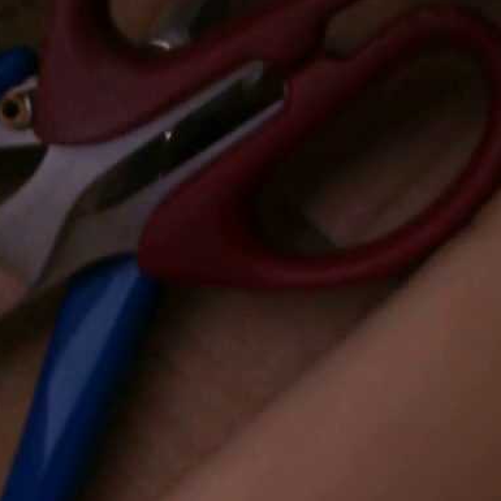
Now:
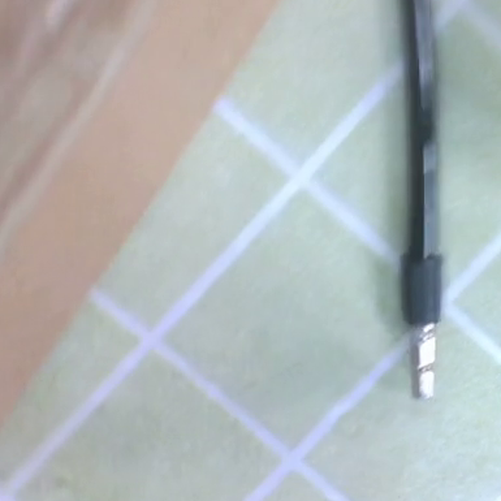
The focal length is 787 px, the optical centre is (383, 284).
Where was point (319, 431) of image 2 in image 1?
out of view
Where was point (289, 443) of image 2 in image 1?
out of view
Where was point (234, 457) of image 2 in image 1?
out of view
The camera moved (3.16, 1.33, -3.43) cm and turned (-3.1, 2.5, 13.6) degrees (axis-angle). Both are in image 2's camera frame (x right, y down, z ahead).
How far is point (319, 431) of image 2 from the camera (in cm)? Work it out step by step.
In image 1: out of view, so can't triangulate
Estimated depth: about 17.7 cm
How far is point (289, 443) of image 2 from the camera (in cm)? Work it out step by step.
In image 1: out of view, so can't triangulate
Estimated depth: about 17.7 cm
